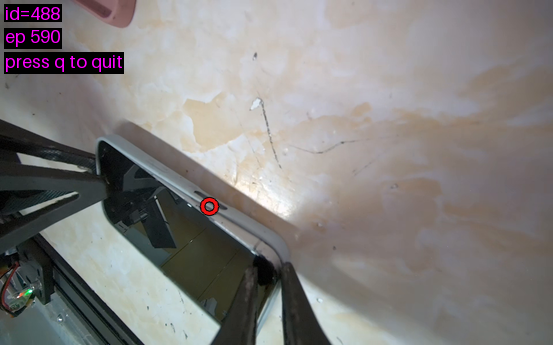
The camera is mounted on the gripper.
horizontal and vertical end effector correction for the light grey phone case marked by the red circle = Left 3.1 centimetres, then up 2.0 centimetres
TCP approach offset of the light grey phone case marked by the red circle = 2.4 centimetres
